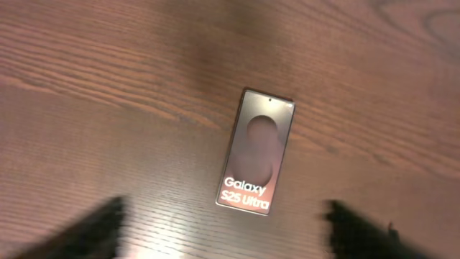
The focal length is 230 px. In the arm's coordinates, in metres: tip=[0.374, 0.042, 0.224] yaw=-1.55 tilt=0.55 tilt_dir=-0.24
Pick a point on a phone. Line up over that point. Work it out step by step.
Phone: at (255, 151)
Where the gripper would land: (204, 166)
Error right in the image: about 0.070 m
Error up in the image: about 0.021 m
Image right, in the arm's axes = (cos(yaw), sin(yaw)) = (cos(-1.55), sin(-1.55)) = (0.021, -1.000)
Image up, in the arm's axes = (-sin(yaw), cos(yaw)) = (1.000, 0.021)
Move = error right * image right + error up * image up = 0.070 * (0.021, -1.000) + 0.021 * (1.000, 0.021) = (0.022, -0.070) m
Goal = tip + move = (0.374, 0.042) + (0.022, -0.070) = (0.396, -0.028) m
Distance to move = sqrt(0.022^2 + (-0.070)^2) = 0.073 m
Lined up before the move (within 0.02 m)? 0.073 >= 0.02, so no
